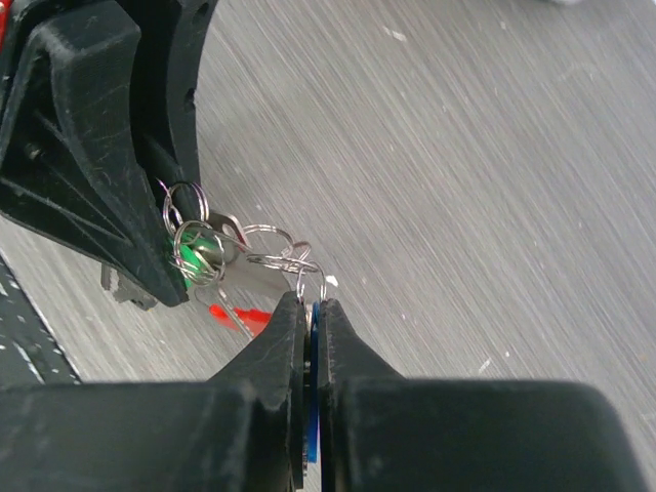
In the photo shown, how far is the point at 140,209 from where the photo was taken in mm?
150

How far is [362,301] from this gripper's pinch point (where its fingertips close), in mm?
218

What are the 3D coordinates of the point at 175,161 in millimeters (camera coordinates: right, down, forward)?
(-55, -31, 160)

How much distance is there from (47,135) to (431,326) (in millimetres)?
313

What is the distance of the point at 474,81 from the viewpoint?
43.1 cm

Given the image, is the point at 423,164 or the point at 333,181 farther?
the point at 423,164

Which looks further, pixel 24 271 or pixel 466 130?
pixel 466 130

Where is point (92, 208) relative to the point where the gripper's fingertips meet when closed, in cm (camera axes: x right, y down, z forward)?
(-8.0, -3.3, 1.0)

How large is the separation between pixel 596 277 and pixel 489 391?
46.5cm

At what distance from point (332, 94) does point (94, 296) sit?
0.25 m

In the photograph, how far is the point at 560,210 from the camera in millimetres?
431

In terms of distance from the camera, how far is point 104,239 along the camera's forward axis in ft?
0.57

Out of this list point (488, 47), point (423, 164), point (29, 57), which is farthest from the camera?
point (488, 47)

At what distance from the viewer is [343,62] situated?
39.8 cm

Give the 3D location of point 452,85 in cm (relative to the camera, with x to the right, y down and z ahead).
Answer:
(11.9, -15.3, 42.4)

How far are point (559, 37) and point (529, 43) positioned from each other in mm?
41

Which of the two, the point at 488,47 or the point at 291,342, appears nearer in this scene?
the point at 291,342

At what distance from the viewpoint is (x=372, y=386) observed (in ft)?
0.12

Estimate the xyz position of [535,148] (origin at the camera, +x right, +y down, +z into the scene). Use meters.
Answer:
(0.204, -0.096, 0.437)

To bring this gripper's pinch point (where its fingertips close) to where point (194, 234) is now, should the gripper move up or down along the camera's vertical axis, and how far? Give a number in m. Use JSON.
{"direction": "up", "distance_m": 0.024}

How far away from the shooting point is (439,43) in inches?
16.87

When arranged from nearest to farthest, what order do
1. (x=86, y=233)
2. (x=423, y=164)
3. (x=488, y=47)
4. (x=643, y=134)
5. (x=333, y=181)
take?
(x=86, y=233) → (x=333, y=181) → (x=423, y=164) → (x=488, y=47) → (x=643, y=134)

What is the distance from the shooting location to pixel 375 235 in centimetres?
37.7

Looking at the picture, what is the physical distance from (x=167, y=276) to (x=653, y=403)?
469 millimetres

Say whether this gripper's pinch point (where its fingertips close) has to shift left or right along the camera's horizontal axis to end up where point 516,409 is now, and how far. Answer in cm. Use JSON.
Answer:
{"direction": "right", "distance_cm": 1.9}

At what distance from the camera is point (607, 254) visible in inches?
17.21

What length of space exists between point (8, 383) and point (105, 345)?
0.06 metres
